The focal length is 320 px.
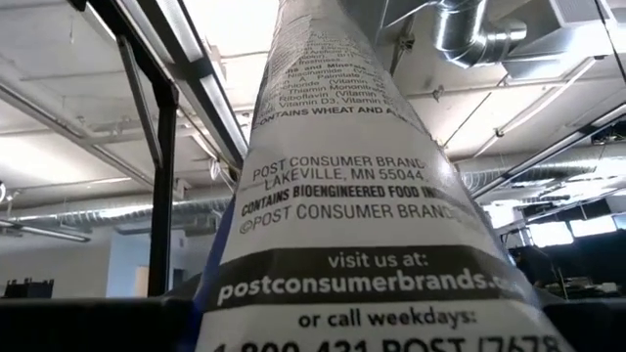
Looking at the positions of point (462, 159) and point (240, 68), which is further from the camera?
point (462, 159)

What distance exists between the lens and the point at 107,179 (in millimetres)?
4037

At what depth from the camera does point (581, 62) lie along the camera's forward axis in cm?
292.7

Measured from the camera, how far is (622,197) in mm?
4513

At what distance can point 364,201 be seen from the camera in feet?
0.223

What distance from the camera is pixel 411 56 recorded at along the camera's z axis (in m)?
2.729

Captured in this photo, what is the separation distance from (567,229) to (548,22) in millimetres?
3797

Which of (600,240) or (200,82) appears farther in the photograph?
(600,240)

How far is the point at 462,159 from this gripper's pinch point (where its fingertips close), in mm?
5096

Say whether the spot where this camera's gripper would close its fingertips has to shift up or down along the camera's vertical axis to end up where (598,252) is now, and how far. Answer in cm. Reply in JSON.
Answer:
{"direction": "down", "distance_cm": 95.8}

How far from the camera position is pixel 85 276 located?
14.079 feet

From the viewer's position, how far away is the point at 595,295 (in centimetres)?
383.7

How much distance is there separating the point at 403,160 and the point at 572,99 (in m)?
4.500

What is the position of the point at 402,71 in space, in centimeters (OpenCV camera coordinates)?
(84.2, -97.7, 290.9)

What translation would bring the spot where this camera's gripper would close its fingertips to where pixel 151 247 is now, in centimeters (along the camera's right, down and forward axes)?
(-37.9, 14.2, 62.0)

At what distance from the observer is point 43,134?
3031 mm

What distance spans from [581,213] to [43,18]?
638.4 centimetres

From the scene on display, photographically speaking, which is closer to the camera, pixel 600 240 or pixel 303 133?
pixel 303 133

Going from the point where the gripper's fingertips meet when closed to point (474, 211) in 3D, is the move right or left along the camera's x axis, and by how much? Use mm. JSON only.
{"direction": "right", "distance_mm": 27}

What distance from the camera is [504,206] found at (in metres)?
4.982

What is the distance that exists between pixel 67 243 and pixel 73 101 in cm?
285.0

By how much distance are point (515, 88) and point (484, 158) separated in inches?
61.99

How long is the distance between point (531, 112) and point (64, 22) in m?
4.419

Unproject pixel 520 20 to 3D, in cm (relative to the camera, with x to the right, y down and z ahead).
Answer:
(141.4, -106.5, 211.7)

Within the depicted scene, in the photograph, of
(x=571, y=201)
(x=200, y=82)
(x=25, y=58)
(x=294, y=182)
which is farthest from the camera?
(x=571, y=201)

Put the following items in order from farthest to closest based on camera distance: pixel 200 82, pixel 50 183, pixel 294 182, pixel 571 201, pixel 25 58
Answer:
pixel 571 201 → pixel 50 183 → pixel 25 58 → pixel 200 82 → pixel 294 182

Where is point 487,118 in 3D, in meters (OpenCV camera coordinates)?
(2.102, -0.707, 3.754)
